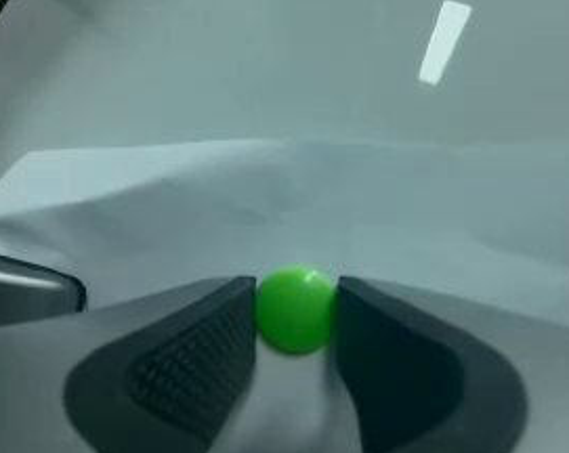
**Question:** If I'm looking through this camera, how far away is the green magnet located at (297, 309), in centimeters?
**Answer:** That's 12.6 centimeters.

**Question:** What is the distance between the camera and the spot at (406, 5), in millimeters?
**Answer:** Depth: 111 millimeters.

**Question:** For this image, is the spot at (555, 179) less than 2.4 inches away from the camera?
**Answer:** No

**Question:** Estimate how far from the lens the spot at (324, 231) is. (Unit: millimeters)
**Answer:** The spot at (324, 231) sits about 119 millimeters away.

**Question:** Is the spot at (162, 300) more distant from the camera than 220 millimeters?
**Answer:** No

